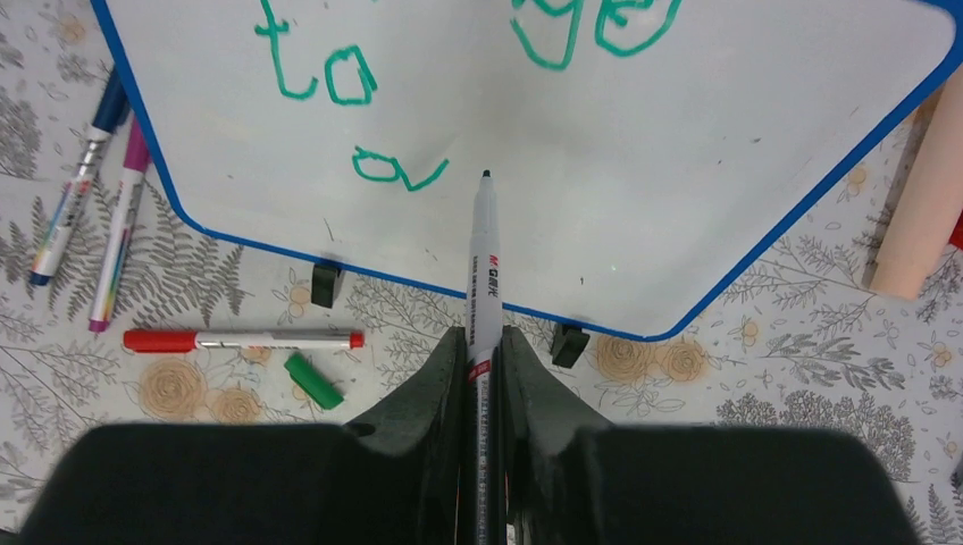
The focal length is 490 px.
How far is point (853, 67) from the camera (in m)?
0.17
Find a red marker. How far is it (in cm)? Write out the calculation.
Location: (145, 341)
Endpoints: (124, 341), (363, 341)
Size in pixels = 363 − 124 = 239 px
Real size ≈ 14.2 cm
Distance = focal length × real size ÷ size in pixels = 490 × 14.2 ÷ 239 = 29.1 cm
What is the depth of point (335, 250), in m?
0.29
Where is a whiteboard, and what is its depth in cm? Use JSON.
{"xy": [663, 119], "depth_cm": 19.4}
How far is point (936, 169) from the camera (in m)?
0.32
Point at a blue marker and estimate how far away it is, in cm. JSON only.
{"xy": [111, 110], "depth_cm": 28.8}
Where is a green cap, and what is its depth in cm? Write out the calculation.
Location: (306, 377)
Endpoints: (289, 359), (335, 405)
Size in pixels = √((335 − 289)² + (405 − 359)²) = 65 px
Real size ≈ 4.1 cm
Distance = focal length × real size ÷ size in pixels = 490 × 4.1 ÷ 65 = 30.9 cm
